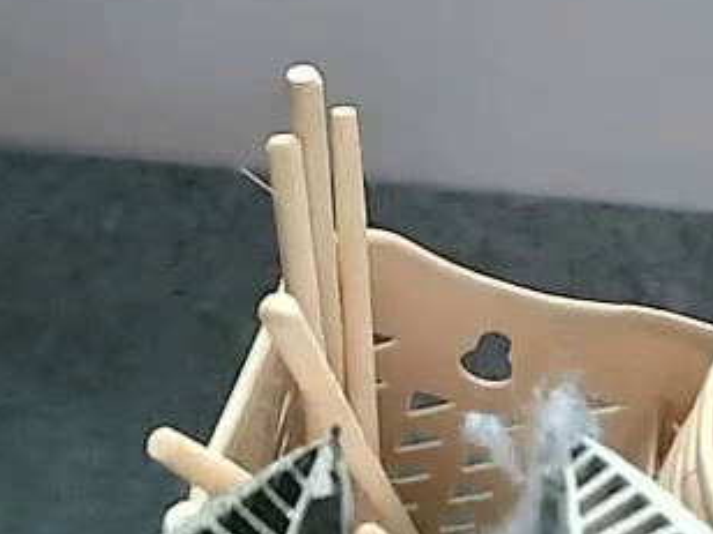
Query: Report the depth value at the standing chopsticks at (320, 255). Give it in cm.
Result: 18.7 cm
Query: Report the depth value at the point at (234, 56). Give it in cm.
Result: 40.1 cm
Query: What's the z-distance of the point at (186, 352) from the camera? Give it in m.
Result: 0.371 m
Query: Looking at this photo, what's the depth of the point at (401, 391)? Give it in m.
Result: 0.232 m
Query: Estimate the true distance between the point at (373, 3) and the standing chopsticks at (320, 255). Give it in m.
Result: 0.218 m
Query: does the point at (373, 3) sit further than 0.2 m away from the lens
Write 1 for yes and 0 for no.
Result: 1
